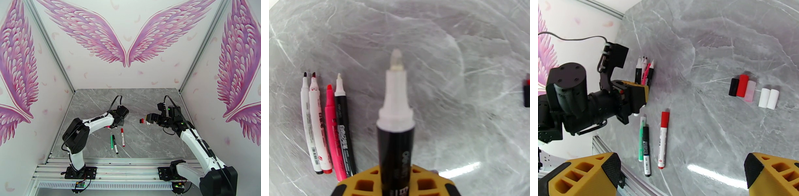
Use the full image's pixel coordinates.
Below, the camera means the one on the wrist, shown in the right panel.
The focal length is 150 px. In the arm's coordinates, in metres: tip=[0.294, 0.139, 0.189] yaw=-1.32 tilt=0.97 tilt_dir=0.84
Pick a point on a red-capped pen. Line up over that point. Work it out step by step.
Red-capped pen: at (663, 138)
Where the gripper would land: (749, 140)
Error right in the image ~ -0.197 m
Error up in the image ~ 0.006 m
Image right, in the arm's axes = (cos(yaw), sin(yaw)) = (cos(-1.32), sin(-1.32)) = (0.248, -0.969)
Image up, in the arm's axes = (-sin(yaw), cos(yaw)) = (0.969, 0.248)
Move = error right * image right + error up * image up = -0.197 * (0.248, -0.969) + 0.006 * (0.969, 0.248) = (-0.043, 0.192) m
New position = tip + move = (0.294, 0.139) + (-0.043, 0.192) = (0.251, 0.331) m
Distance to move = sqrt((-0.043)**2 + 0.192**2) = 0.197 m
Lined up to begin with (within 0.02 m)? 0.197 >= 0.02, so no
